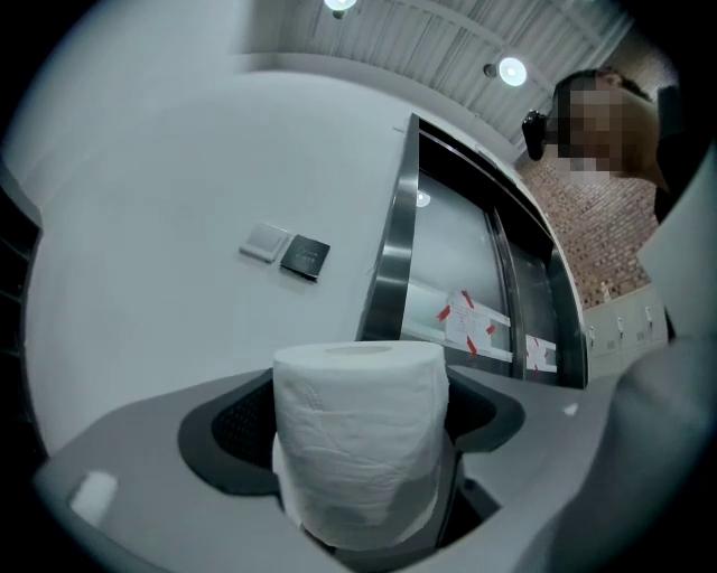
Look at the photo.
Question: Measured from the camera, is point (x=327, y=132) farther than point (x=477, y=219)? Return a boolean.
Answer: false

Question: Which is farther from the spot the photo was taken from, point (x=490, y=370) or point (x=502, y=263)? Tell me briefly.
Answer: Probably point (x=502, y=263).

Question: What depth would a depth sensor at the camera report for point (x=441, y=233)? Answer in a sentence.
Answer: The camera is 32.6in from point (x=441, y=233).

